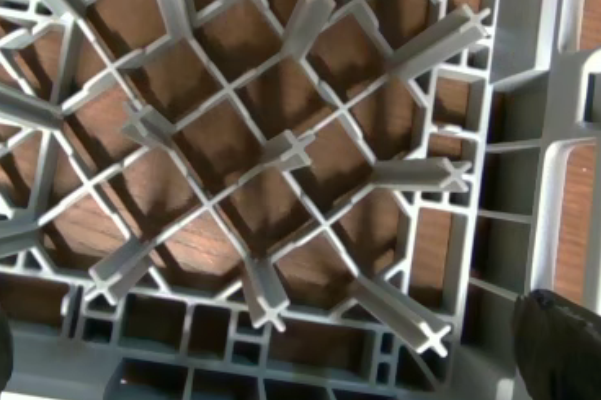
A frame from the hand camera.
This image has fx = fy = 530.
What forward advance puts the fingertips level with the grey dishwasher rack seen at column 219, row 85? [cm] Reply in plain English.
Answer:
Measured along the approach axis, the fingertips are short of the grey dishwasher rack seen at column 219, row 85 by 17.5 cm.
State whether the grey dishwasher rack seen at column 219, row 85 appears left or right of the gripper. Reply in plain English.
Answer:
Relative to my fingers, the grey dishwasher rack seen at column 219, row 85 is on my left.
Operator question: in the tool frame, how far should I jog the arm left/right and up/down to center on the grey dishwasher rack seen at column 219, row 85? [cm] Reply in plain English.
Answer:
To line the gripper up with the grey dishwasher rack seen at column 219, row 85 in its own frame, it should move 1.8 cm left and 2.2 cm down.
